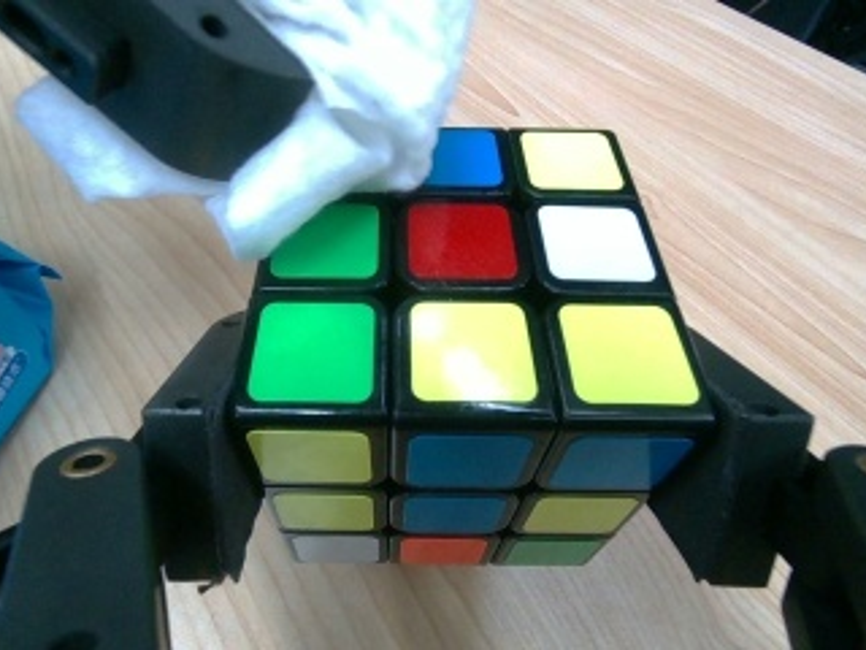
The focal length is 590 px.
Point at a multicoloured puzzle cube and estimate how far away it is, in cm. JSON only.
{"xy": [472, 402], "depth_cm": 6.1}
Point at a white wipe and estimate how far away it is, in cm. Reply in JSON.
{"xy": [377, 47], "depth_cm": 6.9}
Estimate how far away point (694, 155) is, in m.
0.267
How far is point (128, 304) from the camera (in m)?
0.202
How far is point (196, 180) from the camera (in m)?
0.077
